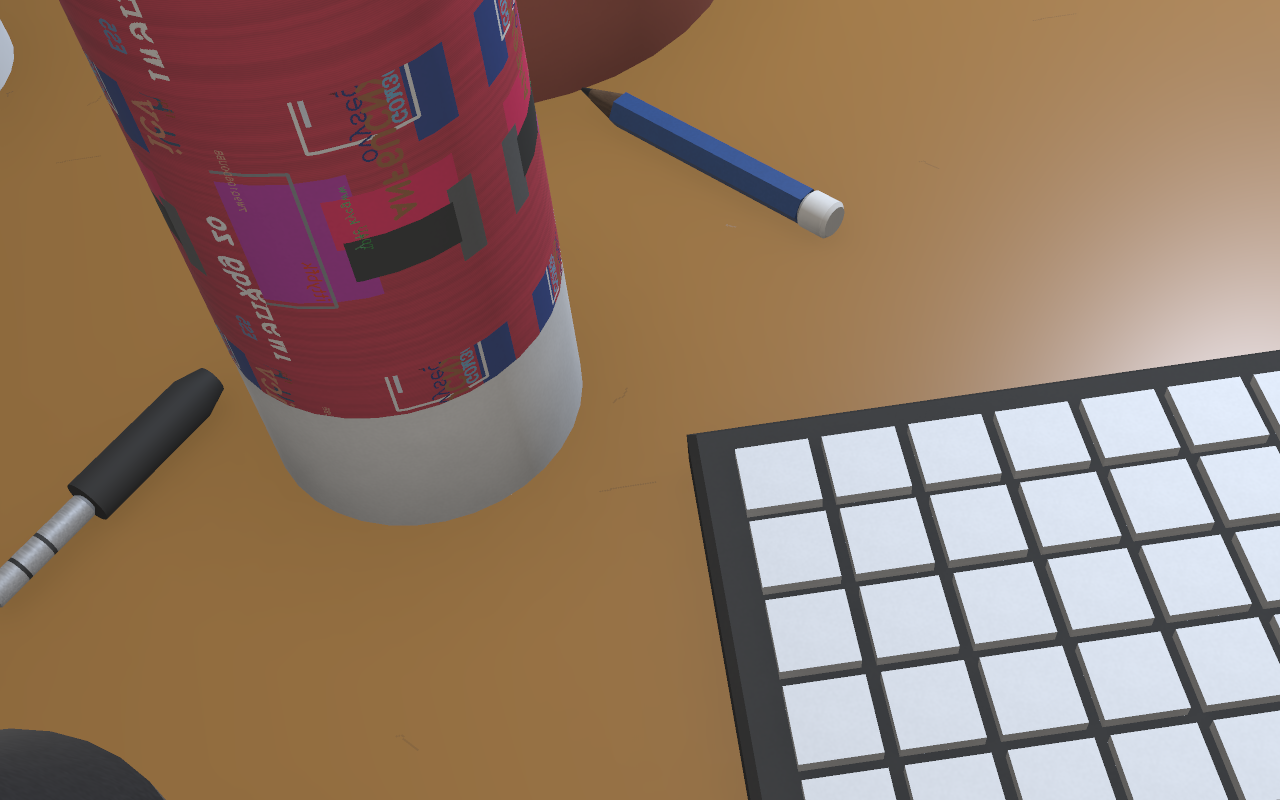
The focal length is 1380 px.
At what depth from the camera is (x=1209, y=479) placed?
0.931 feet

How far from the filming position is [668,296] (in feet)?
1.150

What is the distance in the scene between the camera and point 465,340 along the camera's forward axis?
273 mm

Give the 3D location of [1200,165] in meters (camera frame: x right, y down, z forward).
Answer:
(0.148, -0.062, 0.365)

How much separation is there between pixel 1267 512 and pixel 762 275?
0.436ft

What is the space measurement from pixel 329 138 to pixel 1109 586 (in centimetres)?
16.9

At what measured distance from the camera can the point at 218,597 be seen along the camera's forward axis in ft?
1.001

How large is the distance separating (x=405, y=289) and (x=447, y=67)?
4.5 centimetres

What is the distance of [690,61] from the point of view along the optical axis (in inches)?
16.10

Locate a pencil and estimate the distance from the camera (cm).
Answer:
(721, 162), 36.7 cm

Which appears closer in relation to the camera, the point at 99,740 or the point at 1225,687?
the point at 1225,687

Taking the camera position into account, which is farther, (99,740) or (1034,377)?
(1034,377)

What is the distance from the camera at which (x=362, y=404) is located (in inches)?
10.96

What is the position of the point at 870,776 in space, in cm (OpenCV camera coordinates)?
(4.2, 6.8, 25.0)

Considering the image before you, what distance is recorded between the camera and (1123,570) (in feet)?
0.892

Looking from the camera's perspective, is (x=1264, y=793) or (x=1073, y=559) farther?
(x=1073, y=559)

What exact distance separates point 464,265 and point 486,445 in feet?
0.173

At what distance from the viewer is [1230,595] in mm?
267
